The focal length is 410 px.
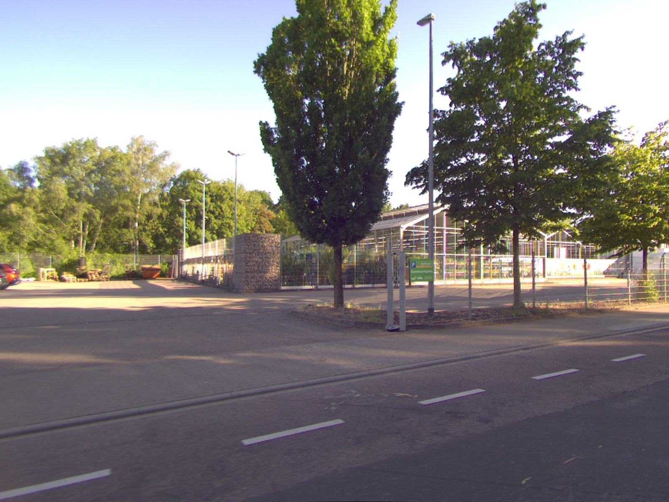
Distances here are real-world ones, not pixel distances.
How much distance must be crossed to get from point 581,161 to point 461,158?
3.32 metres

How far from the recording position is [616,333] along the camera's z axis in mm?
8212

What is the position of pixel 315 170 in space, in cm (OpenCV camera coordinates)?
(-52, -215, 1158)

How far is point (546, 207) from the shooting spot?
11115mm

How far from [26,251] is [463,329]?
53.7m

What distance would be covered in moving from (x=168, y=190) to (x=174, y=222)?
14.0 ft

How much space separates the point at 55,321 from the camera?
10.2m

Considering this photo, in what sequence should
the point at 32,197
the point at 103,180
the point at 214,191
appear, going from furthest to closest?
the point at 214,191 → the point at 103,180 → the point at 32,197

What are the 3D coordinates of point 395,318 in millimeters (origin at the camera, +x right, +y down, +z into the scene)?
(1368, 1468, 9151)

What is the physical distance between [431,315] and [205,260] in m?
26.5

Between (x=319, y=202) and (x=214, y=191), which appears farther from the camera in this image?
(x=214, y=191)

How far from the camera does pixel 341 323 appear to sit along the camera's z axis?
9.52m

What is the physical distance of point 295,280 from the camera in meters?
23.9

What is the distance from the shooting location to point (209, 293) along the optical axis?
18380 millimetres

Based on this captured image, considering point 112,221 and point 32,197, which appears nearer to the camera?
point 32,197

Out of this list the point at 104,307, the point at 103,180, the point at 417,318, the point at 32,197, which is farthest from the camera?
the point at 103,180

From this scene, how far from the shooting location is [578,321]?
31.5 ft

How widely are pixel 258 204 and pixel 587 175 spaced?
5414 centimetres

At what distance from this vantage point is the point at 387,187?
12410 mm

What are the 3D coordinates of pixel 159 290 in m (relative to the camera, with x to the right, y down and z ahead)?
(-8.32, 1.80, 20.23)

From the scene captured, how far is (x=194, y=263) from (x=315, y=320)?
3035 cm

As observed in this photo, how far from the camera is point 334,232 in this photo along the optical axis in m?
12.0

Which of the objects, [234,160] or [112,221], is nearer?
[234,160]
